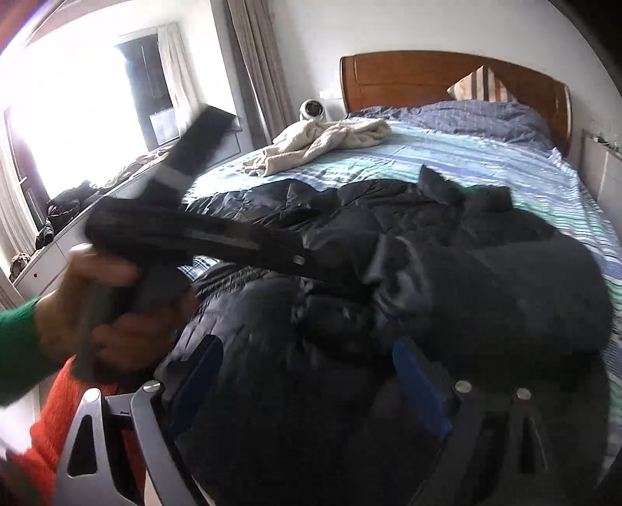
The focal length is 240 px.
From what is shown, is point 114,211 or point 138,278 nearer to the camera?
point 114,211

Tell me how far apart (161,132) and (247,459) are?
9.572 ft

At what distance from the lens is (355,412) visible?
126mm

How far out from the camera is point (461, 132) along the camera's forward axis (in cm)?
94.4

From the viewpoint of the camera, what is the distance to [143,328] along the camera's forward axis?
127 millimetres

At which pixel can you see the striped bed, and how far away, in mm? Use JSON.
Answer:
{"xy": [486, 156], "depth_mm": 661}

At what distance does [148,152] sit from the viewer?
188.3cm

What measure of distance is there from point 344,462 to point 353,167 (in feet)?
2.20

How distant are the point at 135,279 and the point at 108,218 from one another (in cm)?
4.5

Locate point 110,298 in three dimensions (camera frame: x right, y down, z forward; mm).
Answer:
(-127, 19, 115)

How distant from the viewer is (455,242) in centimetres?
28.2

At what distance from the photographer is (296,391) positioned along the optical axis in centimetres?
14.3

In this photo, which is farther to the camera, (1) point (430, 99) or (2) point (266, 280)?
(1) point (430, 99)

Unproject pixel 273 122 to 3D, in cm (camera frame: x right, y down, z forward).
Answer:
(-32.7, -138.2, 194.8)

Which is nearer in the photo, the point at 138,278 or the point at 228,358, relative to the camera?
the point at 138,278

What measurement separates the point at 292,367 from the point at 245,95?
238.1 cm

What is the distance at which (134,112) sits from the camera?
1.60 meters

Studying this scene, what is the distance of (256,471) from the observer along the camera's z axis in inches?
4.05
